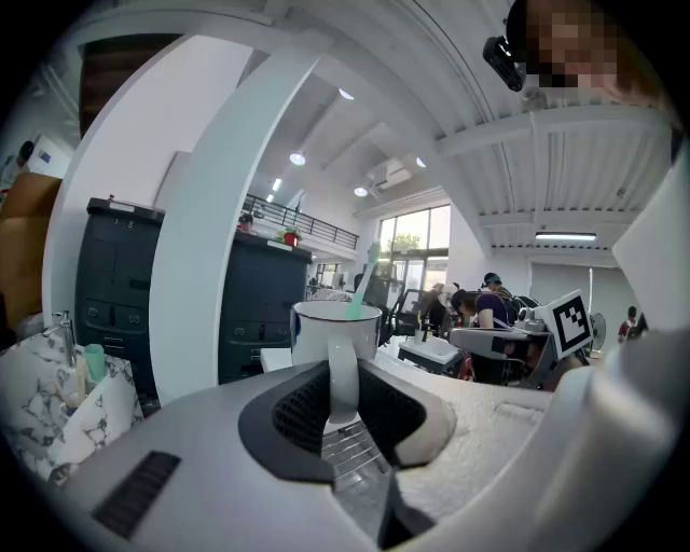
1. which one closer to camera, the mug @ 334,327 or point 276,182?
The mug @ 334,327
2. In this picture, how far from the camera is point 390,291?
5.3 feet
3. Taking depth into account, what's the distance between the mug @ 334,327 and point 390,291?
5.2 feet
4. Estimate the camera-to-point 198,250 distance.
1.2 feet
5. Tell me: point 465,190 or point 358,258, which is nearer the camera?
Point 465,190
